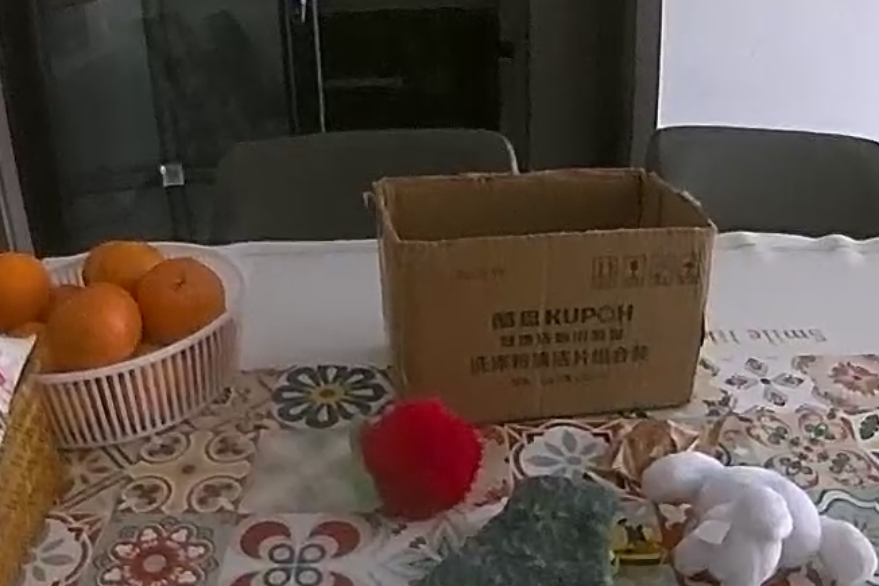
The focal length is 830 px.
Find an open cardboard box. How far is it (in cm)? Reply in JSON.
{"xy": [541, 290], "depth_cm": 56.9}
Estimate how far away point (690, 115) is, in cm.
168.9
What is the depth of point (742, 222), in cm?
99.4
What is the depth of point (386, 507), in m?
0.547
